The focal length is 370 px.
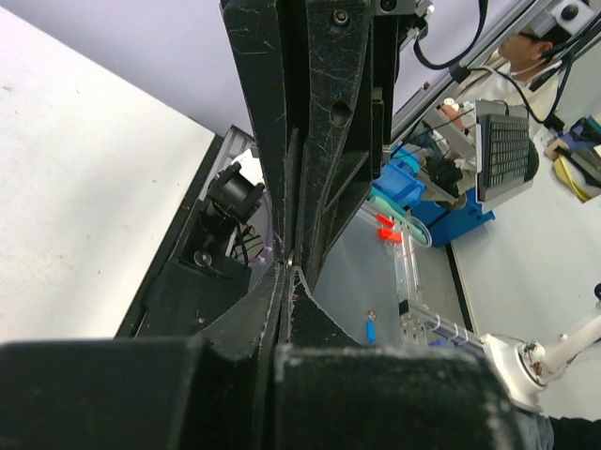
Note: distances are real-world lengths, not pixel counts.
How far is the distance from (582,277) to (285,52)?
2.458 metres

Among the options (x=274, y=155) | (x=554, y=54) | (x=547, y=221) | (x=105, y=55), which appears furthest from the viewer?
(x=547, y=221)

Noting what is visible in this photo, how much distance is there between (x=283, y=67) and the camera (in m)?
0.143

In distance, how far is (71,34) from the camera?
0.734 metres

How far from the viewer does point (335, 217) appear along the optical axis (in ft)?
0.624

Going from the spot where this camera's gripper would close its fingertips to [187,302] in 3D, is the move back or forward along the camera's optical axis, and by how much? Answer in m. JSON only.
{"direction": "forward", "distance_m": 0.403}

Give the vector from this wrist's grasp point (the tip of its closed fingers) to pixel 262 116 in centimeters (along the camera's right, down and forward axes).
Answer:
(-1.0, -6.4, 0.4)

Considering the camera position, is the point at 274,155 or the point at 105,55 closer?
the point at 274,155

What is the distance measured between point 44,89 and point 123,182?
213 mm

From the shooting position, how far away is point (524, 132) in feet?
2.573

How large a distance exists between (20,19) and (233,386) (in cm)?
90.3

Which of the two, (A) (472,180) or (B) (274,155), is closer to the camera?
(B) (274,155)

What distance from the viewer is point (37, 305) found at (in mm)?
439

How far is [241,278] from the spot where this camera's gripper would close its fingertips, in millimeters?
498

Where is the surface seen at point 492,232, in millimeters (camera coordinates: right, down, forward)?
(1379, 19, 2609)

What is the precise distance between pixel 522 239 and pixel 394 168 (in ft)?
5.909

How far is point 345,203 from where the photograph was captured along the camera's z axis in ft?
0.641

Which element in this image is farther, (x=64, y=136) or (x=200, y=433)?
(x=64, y=136)

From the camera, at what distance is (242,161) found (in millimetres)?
544

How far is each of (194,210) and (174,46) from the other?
1.144ft

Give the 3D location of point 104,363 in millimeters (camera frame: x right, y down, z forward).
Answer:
(-17, 12, 33)

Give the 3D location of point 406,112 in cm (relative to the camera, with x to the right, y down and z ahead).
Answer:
(21.9, -23.7, 74.9)

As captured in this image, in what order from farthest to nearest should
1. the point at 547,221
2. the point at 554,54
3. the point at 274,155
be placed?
the point at 547,221 > the point at 554,54 > the point at 274,155

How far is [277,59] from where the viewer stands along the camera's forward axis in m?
0.142

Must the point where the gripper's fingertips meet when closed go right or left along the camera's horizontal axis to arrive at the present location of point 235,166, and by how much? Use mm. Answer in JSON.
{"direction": "left", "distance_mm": 88}

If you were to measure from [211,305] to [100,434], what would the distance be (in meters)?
0.566

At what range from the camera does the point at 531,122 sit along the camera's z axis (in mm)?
823
